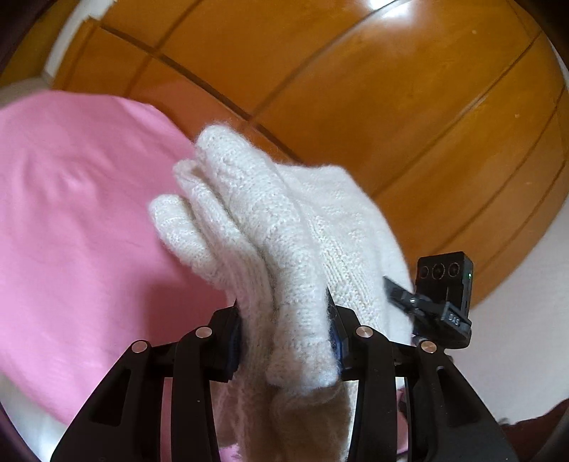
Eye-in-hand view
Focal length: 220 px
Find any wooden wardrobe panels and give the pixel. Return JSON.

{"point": [356, 107]}

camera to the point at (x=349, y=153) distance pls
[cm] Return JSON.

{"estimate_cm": 51.9}

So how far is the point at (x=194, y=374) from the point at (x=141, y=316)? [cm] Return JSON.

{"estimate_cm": 16.7}

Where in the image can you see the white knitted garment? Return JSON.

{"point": [285, 231]}

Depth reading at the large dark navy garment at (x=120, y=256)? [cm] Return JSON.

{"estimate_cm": null}

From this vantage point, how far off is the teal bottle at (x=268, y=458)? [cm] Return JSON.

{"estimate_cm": null}

